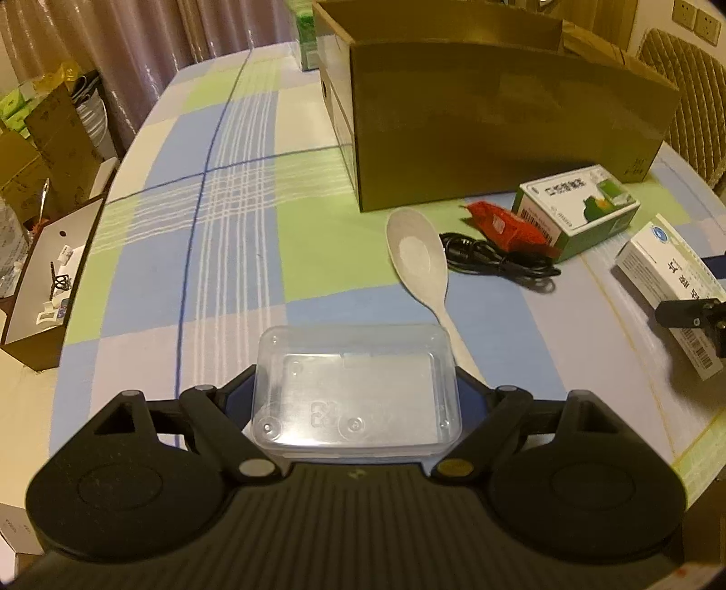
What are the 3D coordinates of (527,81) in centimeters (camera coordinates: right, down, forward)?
(11.0, -13.5, 16.8)

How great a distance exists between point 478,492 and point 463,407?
65 millimetres

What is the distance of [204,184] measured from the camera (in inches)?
11.22

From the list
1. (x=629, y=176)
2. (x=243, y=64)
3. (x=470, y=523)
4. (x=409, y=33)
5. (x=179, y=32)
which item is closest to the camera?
(x=470, y=523)

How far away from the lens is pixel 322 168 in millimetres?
283

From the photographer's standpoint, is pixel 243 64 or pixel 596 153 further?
pixel 243 64

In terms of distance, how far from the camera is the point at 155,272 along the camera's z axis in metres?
0.23

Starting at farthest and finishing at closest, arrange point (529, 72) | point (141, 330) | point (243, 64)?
point (243, 64) > point (141, 330) > point (529, 72)

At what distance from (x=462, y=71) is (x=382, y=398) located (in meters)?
0.18

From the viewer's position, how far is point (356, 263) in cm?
22.1

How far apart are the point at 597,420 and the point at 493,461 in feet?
0.13

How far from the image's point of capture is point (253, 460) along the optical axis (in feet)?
0.20

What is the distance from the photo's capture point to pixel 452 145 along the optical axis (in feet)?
0.68

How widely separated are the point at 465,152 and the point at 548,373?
0.15 metres

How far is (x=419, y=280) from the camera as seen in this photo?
20.2 centimetres

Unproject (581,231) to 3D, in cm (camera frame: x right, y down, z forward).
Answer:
(15.3, -4.0, 19.1)

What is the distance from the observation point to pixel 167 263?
0.23 meters

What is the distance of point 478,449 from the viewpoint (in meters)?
0.07

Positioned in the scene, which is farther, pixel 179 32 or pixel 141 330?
pixel 179 32

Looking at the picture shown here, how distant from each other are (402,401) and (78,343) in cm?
24.2

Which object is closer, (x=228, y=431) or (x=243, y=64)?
(x=228, y=431)

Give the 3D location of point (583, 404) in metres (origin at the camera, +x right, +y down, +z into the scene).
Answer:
(0.065, 0.033, 0.078)

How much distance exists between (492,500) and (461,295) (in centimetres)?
16.2
